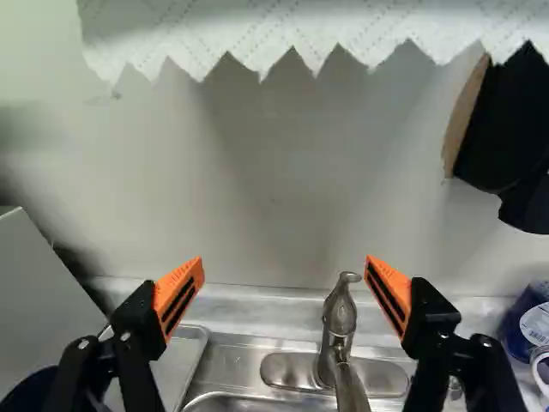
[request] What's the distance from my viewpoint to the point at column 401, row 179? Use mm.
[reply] 288
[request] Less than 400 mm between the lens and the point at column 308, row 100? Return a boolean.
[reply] true
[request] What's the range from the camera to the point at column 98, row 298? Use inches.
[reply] 18.4
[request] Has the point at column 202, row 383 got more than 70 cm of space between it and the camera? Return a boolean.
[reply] false
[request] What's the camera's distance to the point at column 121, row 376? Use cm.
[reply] 8.8
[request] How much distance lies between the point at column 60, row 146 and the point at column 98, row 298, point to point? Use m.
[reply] 0.346
